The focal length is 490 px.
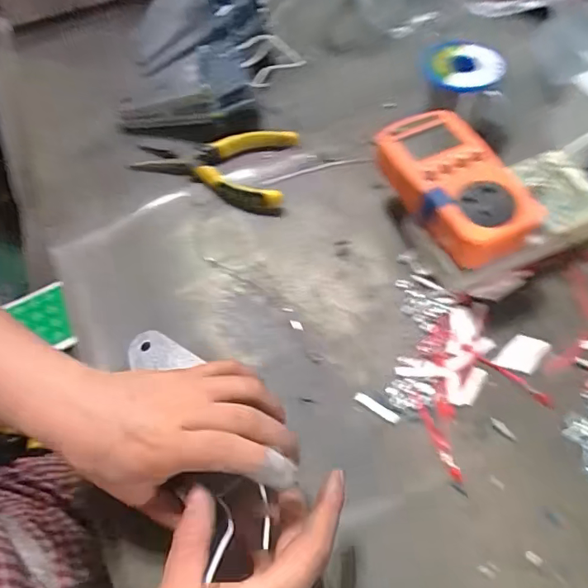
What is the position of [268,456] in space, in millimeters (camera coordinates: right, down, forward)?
(-13, 81, 245)

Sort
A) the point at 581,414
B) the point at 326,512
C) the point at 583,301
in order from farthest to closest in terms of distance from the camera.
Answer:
the point at 583,301, the point at 581,414, the point at 326,512

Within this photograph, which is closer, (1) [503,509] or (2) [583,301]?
(1) [503,509]

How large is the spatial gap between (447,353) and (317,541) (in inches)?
6.78

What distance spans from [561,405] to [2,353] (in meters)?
0.366

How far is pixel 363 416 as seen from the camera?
0.331 m

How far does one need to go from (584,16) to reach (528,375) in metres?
0.411

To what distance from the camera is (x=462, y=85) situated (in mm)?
417

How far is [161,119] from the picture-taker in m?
0.480

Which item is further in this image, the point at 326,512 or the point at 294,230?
the point at 294,230

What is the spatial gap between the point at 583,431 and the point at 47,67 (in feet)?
2.072

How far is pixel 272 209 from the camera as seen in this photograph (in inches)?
16.80

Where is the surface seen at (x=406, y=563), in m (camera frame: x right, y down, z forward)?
(0.066, 0.159, 0.288)

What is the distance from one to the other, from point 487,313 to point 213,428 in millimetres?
223

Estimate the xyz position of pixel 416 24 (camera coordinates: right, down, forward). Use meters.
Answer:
(0.138, -0.303, 0.550)

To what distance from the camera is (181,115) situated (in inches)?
18.50

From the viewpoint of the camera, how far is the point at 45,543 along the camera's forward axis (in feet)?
1.174

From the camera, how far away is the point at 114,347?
373 millimetres

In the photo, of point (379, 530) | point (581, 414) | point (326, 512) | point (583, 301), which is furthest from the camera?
point (583, 301)

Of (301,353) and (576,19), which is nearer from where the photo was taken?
(301,353)

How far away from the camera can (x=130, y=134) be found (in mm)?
488

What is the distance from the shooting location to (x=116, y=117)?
0.494 meters

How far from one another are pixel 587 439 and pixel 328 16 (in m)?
0.508
